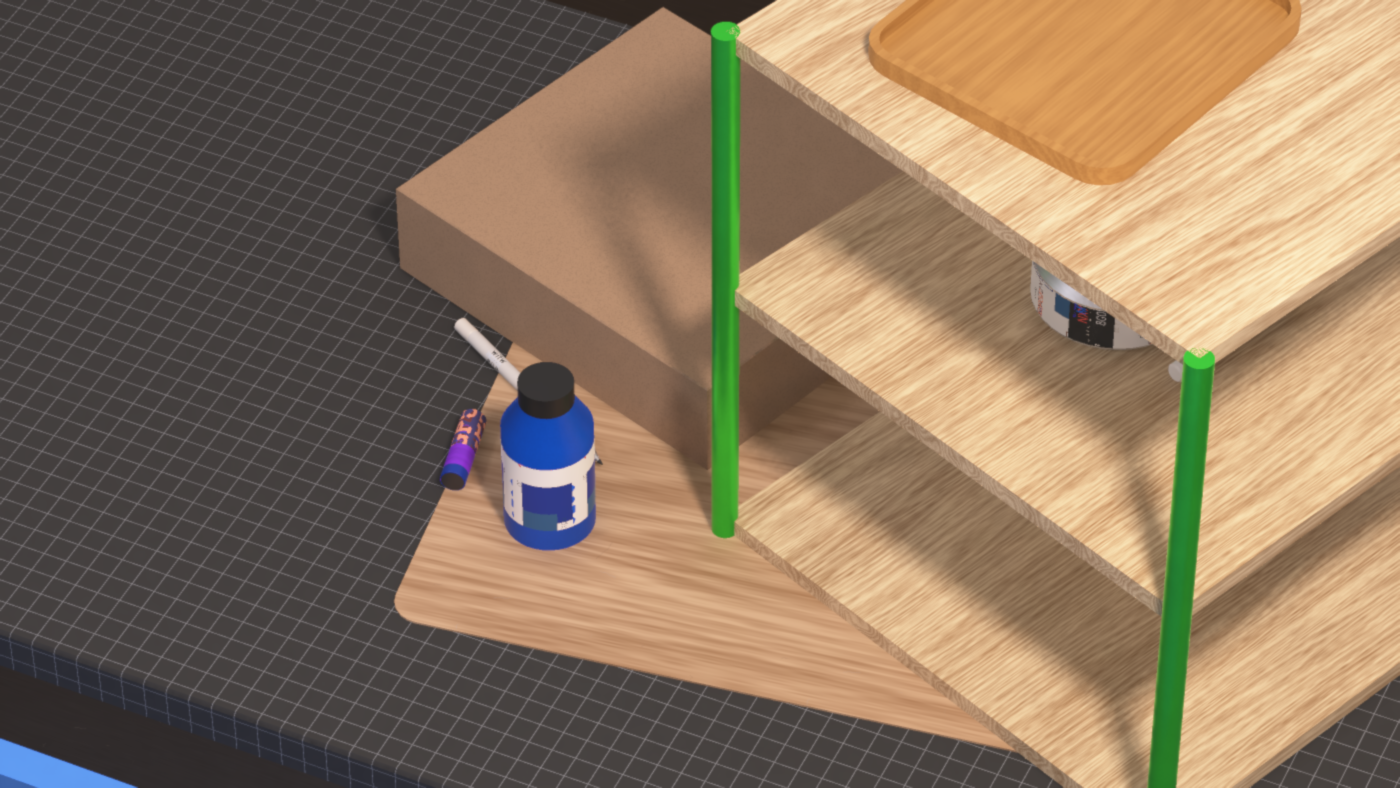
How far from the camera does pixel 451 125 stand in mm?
3075

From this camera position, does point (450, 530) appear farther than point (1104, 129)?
Yes

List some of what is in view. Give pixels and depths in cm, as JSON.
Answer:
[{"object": "battery", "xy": [463, 450], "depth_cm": 286.0}, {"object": "box", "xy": [628, 227], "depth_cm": 291.8}]

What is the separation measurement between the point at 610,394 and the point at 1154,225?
19.23 inches

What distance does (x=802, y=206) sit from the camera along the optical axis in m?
2.930

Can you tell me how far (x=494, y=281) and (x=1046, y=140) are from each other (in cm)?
49.1

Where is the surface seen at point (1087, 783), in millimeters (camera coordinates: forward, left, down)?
(2690, -197, 198)

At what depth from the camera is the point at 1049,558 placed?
2.805 m

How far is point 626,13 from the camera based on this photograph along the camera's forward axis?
180.74 inches

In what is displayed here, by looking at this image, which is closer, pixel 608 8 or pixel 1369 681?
pixel 1369 681

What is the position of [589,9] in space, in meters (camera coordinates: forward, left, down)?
(4.595, 0.096, -0.334)

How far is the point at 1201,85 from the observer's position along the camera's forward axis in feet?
8.401

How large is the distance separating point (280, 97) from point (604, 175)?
24.5 cm

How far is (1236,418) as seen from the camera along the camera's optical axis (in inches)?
103.93

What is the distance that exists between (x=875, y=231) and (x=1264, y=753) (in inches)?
13.17

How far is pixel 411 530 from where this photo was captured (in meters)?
2.837

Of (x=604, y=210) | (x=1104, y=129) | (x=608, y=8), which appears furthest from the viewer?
(x=608, y=8)

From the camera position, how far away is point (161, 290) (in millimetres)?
2974
